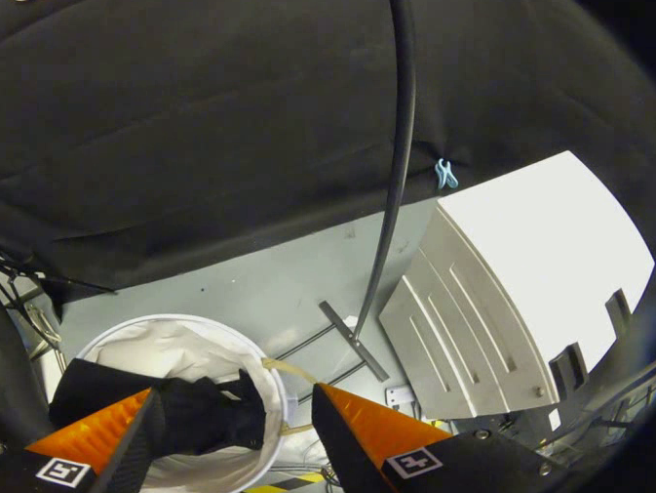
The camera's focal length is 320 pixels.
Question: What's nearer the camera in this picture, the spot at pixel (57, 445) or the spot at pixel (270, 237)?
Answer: the spot at pixel (57, 445)

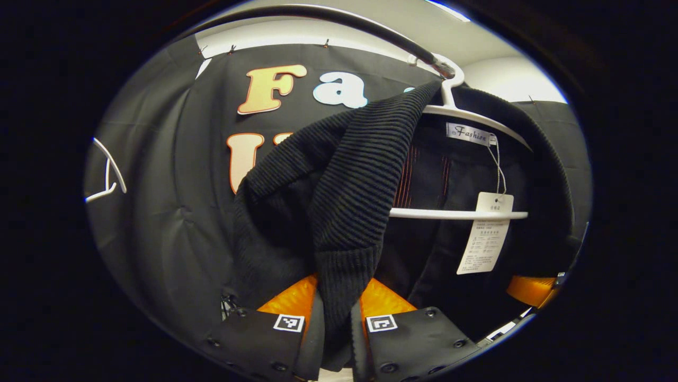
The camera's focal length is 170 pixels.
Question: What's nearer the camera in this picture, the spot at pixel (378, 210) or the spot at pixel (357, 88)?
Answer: the spot at pixel (378, 210)

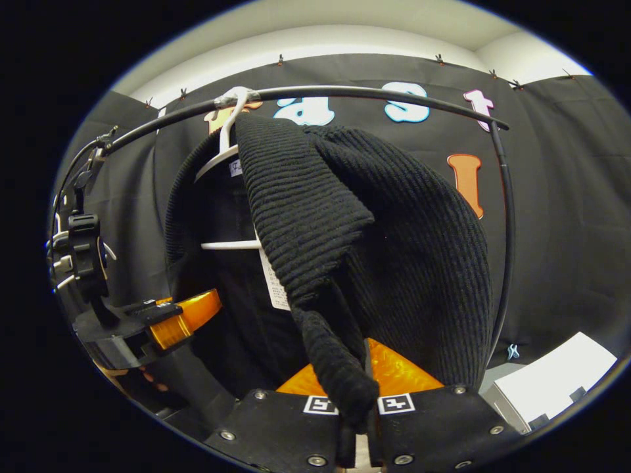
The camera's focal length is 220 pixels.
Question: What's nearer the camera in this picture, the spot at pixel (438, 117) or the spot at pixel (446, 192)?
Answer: the spot at pixel (446, 192)

